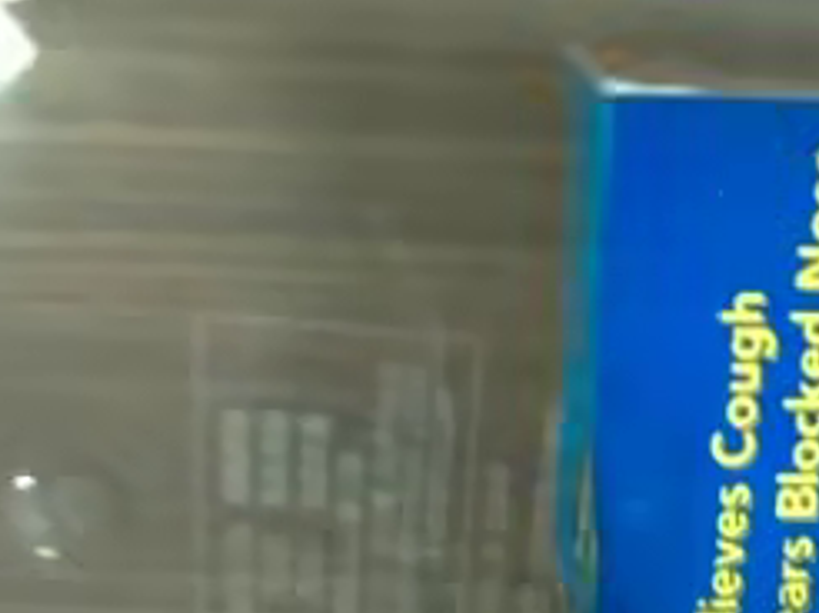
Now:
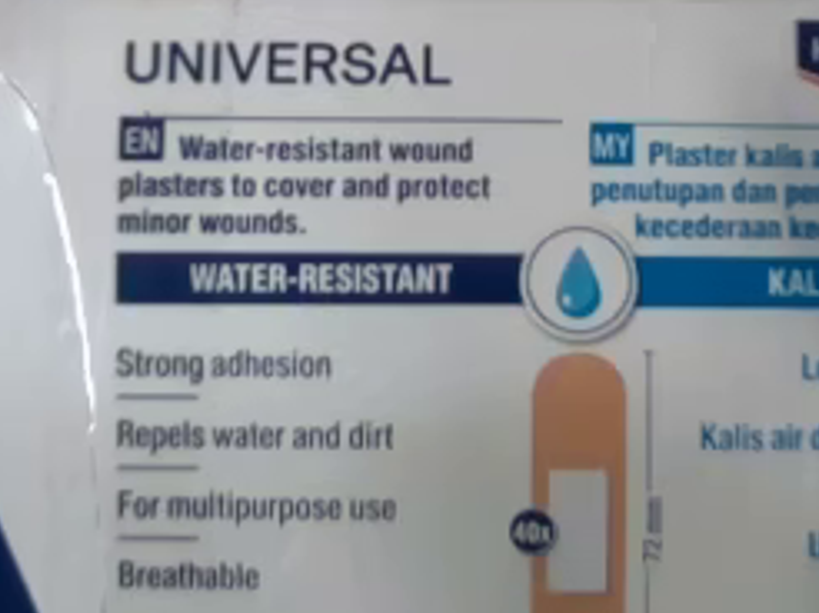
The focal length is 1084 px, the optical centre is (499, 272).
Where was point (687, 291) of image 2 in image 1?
out of view
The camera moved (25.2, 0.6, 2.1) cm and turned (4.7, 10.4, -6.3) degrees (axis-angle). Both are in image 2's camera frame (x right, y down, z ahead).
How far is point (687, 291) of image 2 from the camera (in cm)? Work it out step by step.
In image 1: out of view, so can't triangulate
Estimated depth: about 6.9 cm
